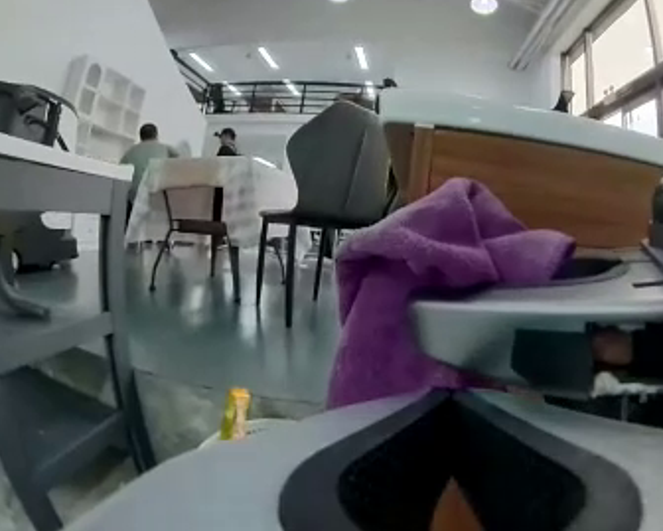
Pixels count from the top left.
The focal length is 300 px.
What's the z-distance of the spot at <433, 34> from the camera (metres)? 4.475m
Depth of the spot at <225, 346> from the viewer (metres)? 0.943m
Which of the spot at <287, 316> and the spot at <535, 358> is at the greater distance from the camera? The spot at <287, 316>
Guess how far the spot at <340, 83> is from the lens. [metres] 5.604m
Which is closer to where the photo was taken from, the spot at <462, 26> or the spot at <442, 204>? The spot at <442, 204>
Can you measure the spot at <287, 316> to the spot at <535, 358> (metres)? 1.093m
